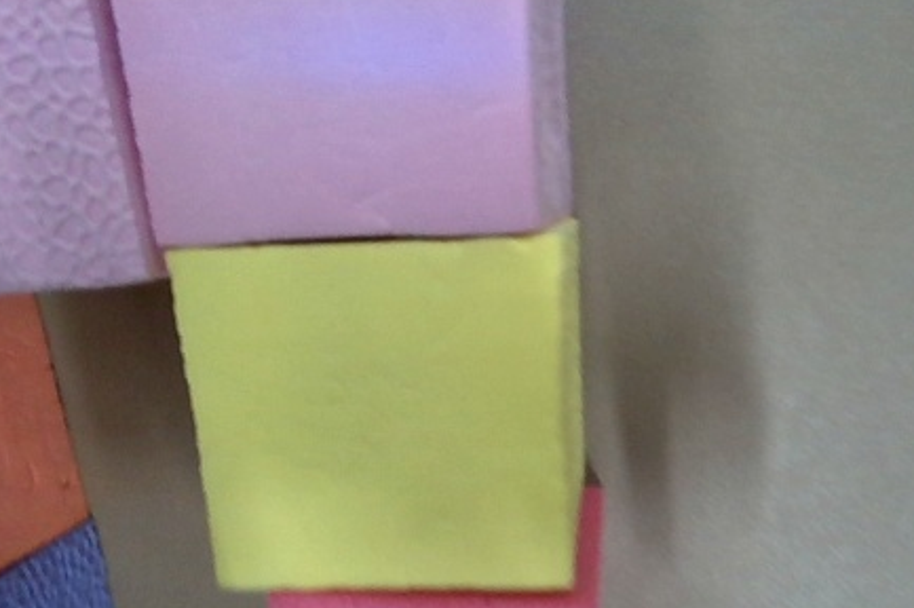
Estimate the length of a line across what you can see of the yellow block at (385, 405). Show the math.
Real size ≈ 5.8 cm
Endpoints: (373, 243), (399, 589)
Size in pixels = √((399 − 373)² + (589 − 243)²) = 347 px
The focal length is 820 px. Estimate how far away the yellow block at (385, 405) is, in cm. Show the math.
Distance = focal length × real size / size in pixels = 820 × 5.8 / 347 = 13.7 cm
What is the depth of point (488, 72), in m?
0.113
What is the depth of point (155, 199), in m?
0.124
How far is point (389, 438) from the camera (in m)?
0.133
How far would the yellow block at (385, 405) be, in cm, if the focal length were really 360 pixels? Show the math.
Distance = focal length × real size / size in pixels = 360 × 5.8 / 347 = 6.0 cm
